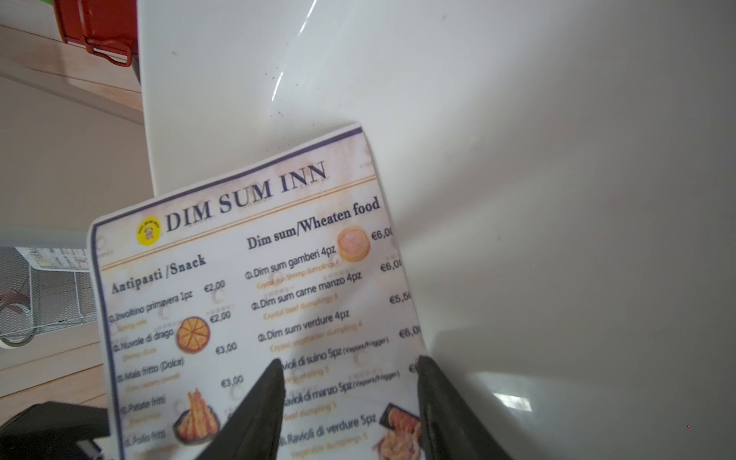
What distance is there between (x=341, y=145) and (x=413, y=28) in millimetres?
47

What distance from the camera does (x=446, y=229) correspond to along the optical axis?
0.300 feet

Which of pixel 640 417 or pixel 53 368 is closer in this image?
pixel 640 417

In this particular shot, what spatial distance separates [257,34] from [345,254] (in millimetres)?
109

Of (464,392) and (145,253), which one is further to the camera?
(145,253)

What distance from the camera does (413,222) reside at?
0.102 metres

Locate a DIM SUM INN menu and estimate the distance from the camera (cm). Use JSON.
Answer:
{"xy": [247, 279], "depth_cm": 11.3}

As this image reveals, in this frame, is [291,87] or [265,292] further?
[291,87]

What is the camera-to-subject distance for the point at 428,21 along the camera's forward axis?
0.086m

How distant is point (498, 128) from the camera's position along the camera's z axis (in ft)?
0.246

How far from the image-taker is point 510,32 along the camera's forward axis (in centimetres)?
7.0

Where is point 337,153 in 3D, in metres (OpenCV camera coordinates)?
(-0.007, -0.030, 0.113)

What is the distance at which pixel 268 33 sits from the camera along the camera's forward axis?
12.7cm

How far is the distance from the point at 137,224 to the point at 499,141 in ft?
0.508

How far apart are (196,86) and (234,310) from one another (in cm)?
10.6

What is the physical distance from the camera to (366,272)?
105mm

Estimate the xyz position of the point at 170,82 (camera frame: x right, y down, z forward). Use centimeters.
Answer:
(-9.0, -6.7, 12.7)

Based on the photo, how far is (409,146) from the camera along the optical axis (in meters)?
0.098
